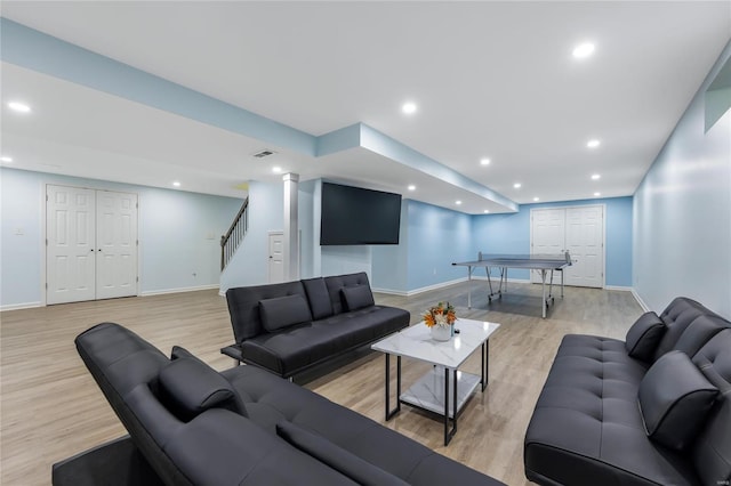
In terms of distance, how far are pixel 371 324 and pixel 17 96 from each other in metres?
3.41

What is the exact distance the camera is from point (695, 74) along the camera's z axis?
7.77ft

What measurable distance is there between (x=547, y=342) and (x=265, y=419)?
359 centimetres

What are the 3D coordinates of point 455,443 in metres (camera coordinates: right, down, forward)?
(0.56, 1.26, 1.90)

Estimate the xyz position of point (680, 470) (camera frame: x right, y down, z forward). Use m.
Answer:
(1.11, 0.80, 1.07)

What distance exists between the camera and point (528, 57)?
85.4 inches

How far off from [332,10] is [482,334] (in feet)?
8.16

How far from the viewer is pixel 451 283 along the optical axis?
29.1ft

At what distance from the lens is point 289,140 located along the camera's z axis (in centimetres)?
349

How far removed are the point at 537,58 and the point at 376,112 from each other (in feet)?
4.70

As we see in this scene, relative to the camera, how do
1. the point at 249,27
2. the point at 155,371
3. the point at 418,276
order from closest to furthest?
the point at 155,371 → the point at 249,27 → the point at 418,276

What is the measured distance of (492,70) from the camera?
2.33m

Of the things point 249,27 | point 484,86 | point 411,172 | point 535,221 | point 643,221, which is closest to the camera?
point 249,27

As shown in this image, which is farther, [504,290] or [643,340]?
[504,290]

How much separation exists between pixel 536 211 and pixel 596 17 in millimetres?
8274

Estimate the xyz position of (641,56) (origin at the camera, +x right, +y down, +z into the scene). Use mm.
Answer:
(1967, -1332, 2160)

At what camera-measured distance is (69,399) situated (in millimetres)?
2430

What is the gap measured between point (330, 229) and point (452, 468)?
4.00m

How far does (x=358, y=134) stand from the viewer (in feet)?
10.9

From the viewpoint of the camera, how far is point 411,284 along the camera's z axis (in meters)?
7.26

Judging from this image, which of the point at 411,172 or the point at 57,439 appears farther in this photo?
the point at 411,172

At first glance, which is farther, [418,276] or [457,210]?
[457,210]

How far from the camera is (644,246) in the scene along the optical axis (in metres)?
5.30
